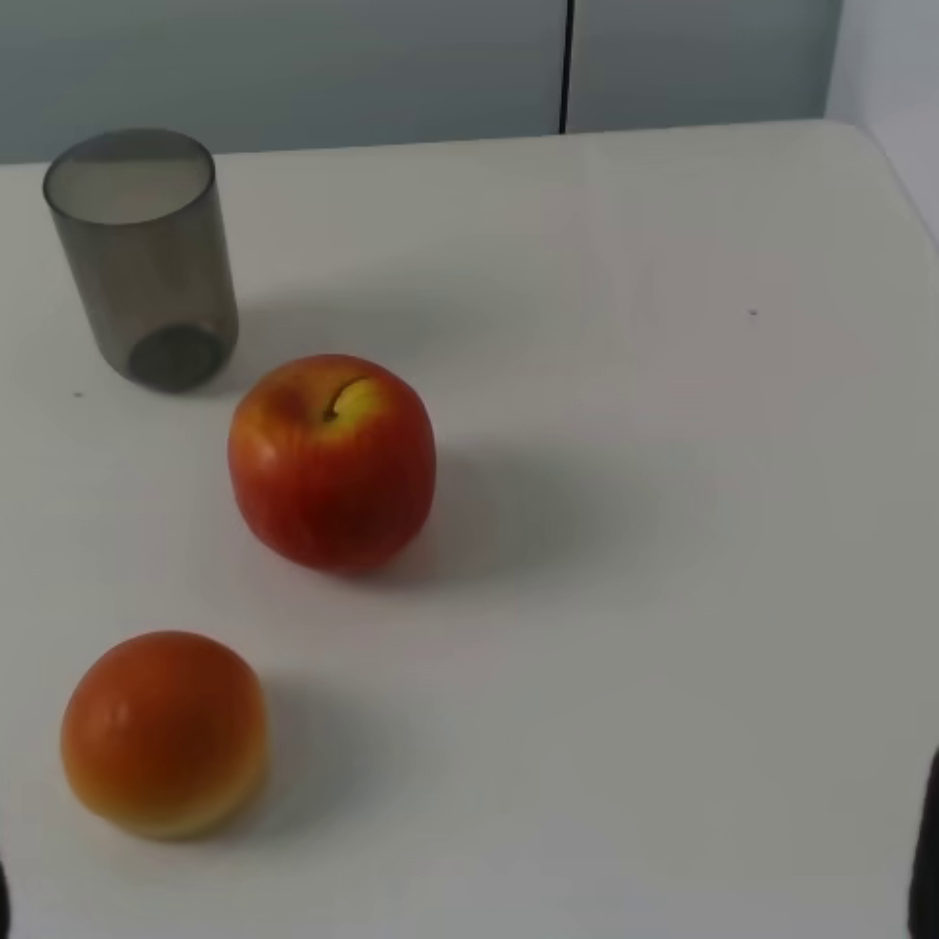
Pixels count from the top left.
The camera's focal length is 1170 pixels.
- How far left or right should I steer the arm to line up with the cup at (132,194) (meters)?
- 0.123 meters left.
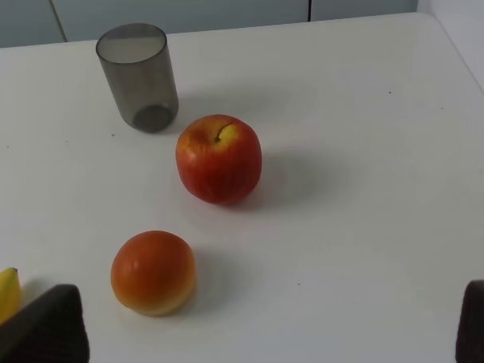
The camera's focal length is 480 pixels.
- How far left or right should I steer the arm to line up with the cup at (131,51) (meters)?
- 0.128 meters left.
